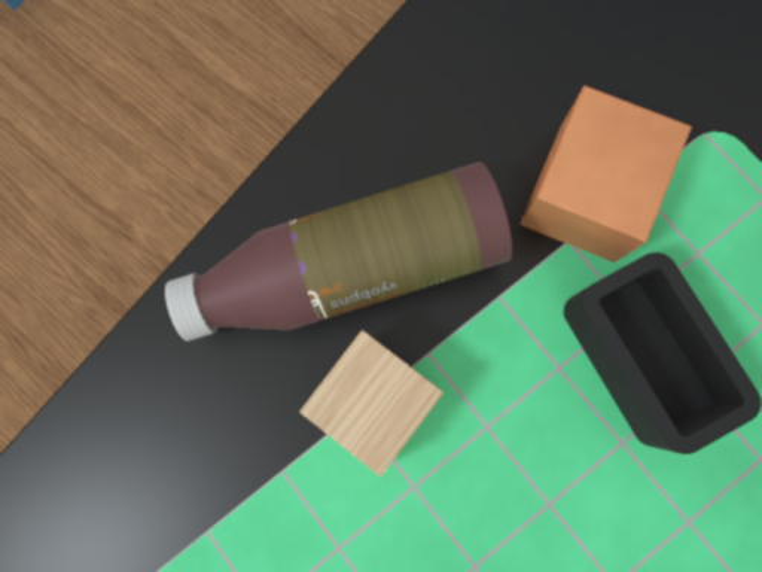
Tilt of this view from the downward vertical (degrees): 10 degrees
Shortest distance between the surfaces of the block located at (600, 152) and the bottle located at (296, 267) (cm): 1.6 cm
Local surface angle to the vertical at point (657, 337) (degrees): 90 degrees
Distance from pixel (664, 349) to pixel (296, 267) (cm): 18.1 cm
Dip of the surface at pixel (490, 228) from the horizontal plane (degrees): 29 degrees
